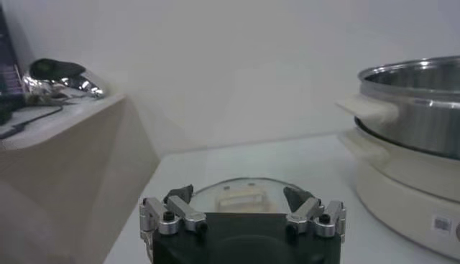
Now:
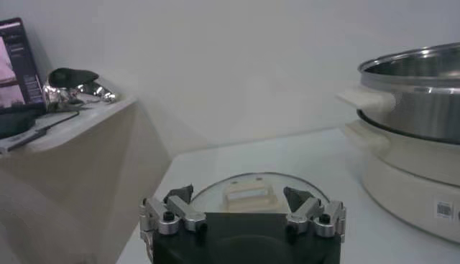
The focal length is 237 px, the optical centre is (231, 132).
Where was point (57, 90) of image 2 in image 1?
[39, 82]
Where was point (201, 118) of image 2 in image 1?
[192, 118]
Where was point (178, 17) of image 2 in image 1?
[173, 13]
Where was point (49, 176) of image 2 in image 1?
[27, 173]
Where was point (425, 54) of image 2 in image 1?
[425, 66]
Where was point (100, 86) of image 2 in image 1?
[86, 80]
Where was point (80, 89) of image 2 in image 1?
[65, 82]
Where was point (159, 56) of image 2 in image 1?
[151, 52]
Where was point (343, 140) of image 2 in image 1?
[336, 147]
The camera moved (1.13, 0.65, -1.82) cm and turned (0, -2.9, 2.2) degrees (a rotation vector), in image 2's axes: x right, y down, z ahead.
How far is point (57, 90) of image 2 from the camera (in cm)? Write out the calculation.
In image 1: (39, 82)
Lens distortion: small
Corrected for the turn = (39, 82) rotated by (0, 2.9, -2.2) degrees = (56, 91)
Shift in x = 56 − 57 = -1 px, too small to triangulate
Depth ≈ 62.3 cm
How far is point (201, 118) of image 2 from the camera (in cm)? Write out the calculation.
In image 1: (192, 118)
Lens distortion: small
Corrected for the turn = (192, 118) rotated by (0, 2.9, -2.2) degrees = (204, 119)
Shift in x = 204 − 201 = 3 px, too small to triangulate
Depth ≈ 71.1 cm
